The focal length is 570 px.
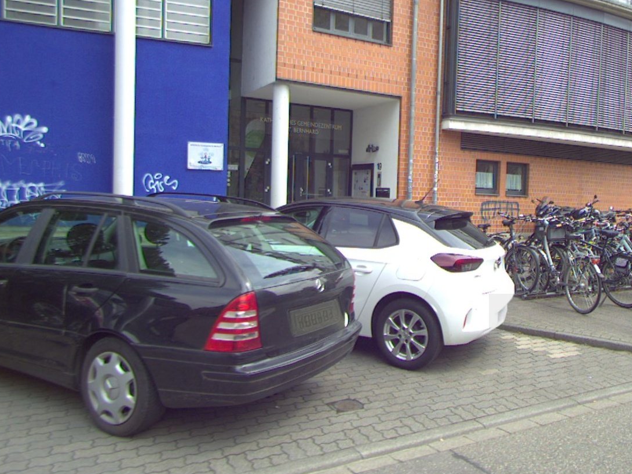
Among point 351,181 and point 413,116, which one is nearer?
point 413,116

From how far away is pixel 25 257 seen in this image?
4149 mm

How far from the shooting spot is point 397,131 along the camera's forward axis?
15.5 meters

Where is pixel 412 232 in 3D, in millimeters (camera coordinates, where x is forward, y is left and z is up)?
(5098, -877, 41)

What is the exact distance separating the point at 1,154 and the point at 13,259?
9630 mm

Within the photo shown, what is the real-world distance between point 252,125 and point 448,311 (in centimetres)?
1293

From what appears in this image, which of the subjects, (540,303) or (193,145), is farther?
(193,145)

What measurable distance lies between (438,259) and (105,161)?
1019 centimetres

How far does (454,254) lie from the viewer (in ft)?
16.4

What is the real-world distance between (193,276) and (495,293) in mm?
2987

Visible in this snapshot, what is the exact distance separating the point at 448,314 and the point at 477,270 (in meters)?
0.61

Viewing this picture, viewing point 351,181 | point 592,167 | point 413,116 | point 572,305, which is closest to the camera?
point 572,305

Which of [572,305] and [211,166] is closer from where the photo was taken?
[572,305]

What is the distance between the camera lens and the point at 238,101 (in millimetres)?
16372

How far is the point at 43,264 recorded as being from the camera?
400 cm

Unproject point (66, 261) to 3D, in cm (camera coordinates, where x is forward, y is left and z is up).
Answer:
(397, 163, -15)

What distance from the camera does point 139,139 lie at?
13.4 metres

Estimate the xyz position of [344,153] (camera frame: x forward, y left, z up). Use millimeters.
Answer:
(18910, -976, 2664)

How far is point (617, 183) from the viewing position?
19.8 meters

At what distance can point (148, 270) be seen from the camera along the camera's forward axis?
3699 millimetres

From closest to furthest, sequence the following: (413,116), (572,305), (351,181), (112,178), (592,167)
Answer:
(572,305) < (112,178) < (413,116) < (351,181) < (592,167)

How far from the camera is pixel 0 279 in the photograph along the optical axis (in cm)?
436

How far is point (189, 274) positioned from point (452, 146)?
14.0 metres
